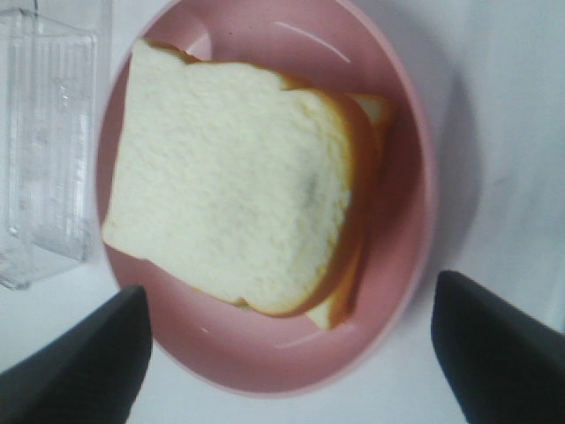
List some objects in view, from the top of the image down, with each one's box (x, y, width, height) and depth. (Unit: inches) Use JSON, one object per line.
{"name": "pink bowl", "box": [97, 0, 339, 396], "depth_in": 8.1}
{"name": "clear plastic container", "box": [0, 0, 111, 288], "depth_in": 13.3}
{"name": "white bread slice", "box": [306, 94, 87, 235], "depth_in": 7.9}

